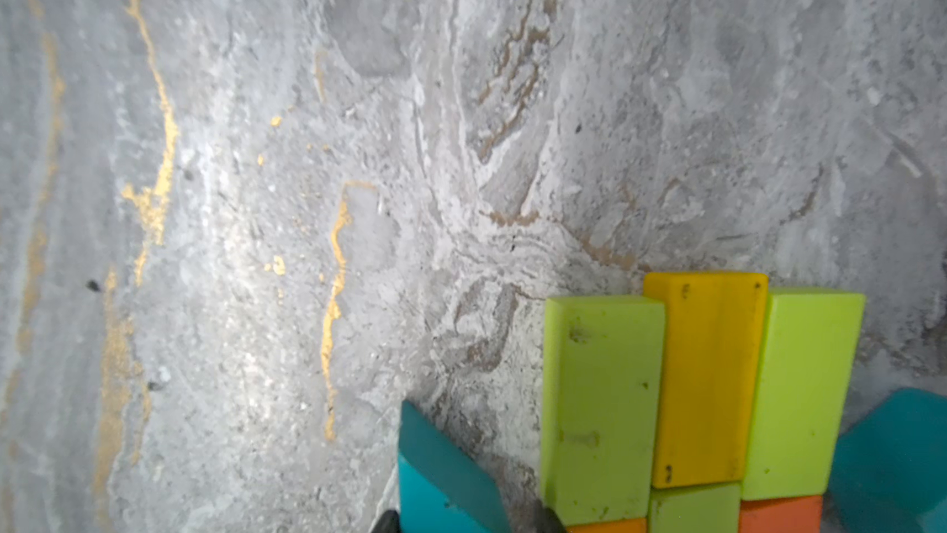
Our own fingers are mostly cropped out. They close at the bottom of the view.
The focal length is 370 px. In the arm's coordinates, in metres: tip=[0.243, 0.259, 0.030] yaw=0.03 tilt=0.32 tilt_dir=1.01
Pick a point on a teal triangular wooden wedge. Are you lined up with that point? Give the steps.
Teal triangular wooden wedge: at (451, 529)
Spot straight below the gripper: (473, 532)
Gap right in the image ≈ -0.007 m
Gap up in the image ≈ 0.008 m
Image right, in the arm's axes = (cos(yaw), sin(yaw)) = (cos(0.03), sin(0.03)) = (1.000, 0.030)
Image up, in the arm's axes = (-sin(yaw), cos(yaw)) = (-0.030, 1.000)
Move = gap right * image right + gap up * image up = -0.007 * (1.000, 0.030) + 0.008 * (-0.030, 1.000) = (-0.007, 0.008) m
Goal = tip + move = (0.243, 0.259) + (-0.007, 0.008) = (0.236, 0.267) m
Distance to move = sqrt((-0.007)^2 + 0.008^2) = 0.011 m
Lined up (within 0.02 m)? 0.011 < 0.02, so yes
